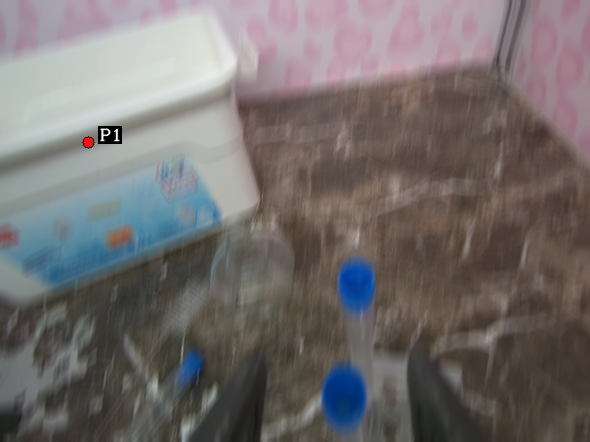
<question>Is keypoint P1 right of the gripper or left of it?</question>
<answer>left</answer>
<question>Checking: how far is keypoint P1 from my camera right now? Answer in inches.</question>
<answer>about 9.6 in</answer>
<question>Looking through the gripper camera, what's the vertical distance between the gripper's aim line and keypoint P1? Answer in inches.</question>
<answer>up 0.4 in</answer>
